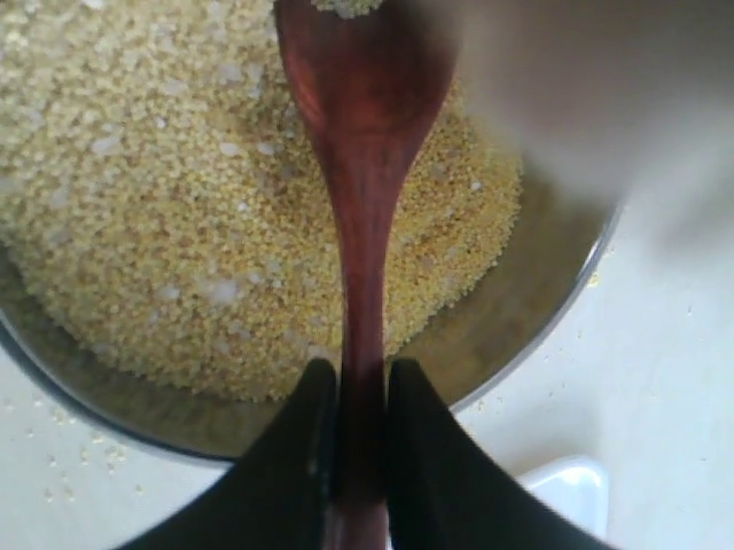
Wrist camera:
between the spot at pixel (655, 322) and the spot at pixel (21, 228) which is further from camera The spot at pixel (655, 322).
the spot at pixel (186, 73) further than 20 centimeters from cam No.
Work out how far the spot at pixel (80, 233) is from the camera's viewpoint. About 10.3 centimeters.
